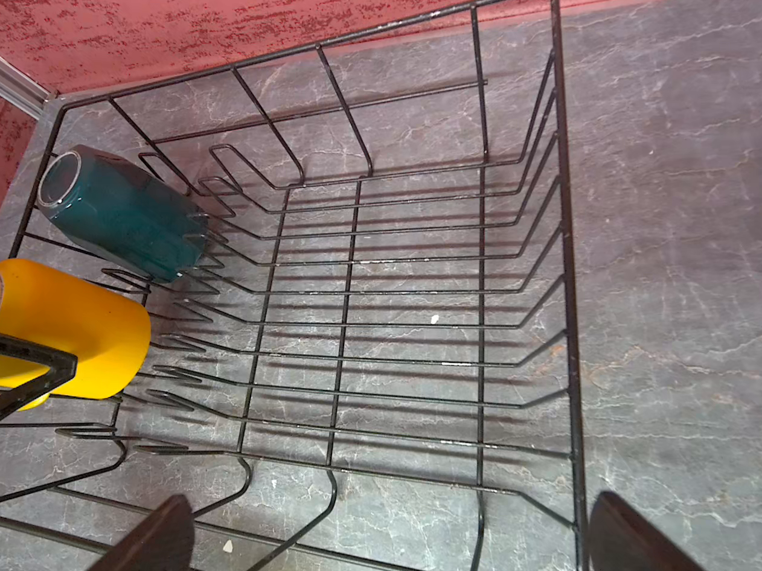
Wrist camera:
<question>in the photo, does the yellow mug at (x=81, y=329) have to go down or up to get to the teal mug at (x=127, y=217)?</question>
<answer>up</answer>
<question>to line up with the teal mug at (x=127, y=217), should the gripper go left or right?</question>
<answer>left</answer>
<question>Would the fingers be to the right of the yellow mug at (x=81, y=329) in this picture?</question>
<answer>Yes.</answer>
